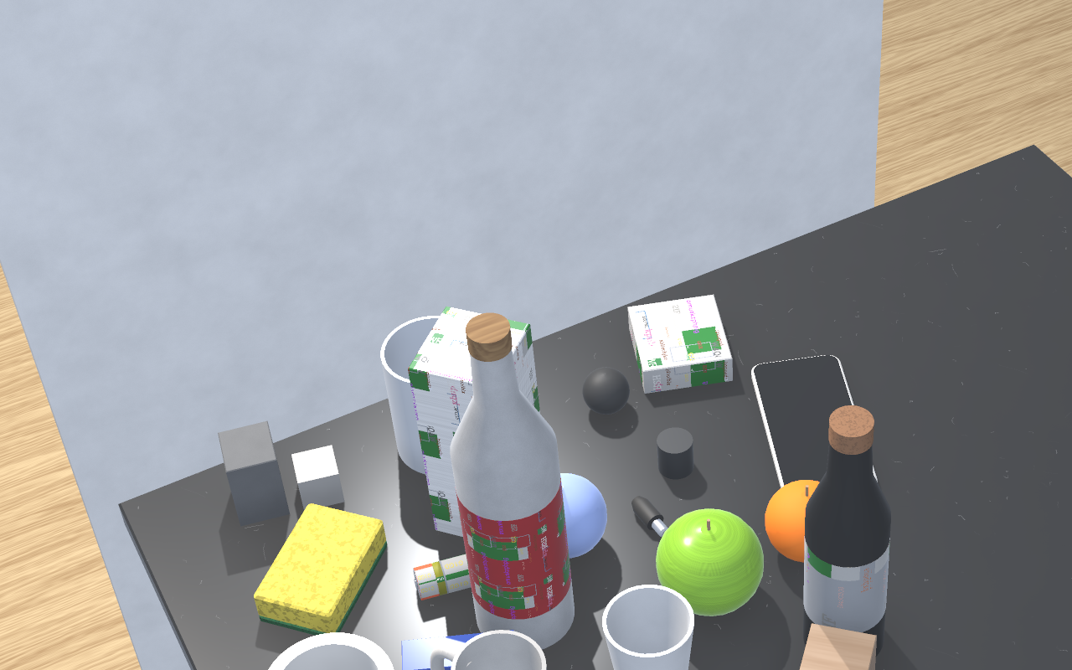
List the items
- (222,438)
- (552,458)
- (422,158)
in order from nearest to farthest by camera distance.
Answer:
(552,458) < (222,438) < (422,158)

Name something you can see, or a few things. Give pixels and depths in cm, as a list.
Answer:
- battery [442, 577]: 155.9 cm
- cube [318, 476]: 163.3 cm

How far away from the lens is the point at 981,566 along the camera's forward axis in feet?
5.099

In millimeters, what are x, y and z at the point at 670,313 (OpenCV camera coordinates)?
(116, -18, 1749)

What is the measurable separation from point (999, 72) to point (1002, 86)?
0.121 feet

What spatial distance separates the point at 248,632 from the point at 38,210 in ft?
1.545

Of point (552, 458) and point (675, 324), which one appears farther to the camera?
point (675, 324)

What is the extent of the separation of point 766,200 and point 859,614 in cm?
84.0

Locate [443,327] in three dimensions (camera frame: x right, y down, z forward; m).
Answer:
(-0.070, -0.006, 1.531)

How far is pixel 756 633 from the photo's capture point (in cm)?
152.5

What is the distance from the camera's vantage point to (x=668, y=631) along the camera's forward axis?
4.822 feet

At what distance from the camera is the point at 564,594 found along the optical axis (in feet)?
4.957

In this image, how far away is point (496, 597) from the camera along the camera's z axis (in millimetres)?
1490

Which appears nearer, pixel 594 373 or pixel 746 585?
pixel 746 585

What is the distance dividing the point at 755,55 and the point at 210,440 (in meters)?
0.682

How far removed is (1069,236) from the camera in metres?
1.822

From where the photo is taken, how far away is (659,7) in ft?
6.503

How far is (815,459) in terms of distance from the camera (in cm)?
163.8
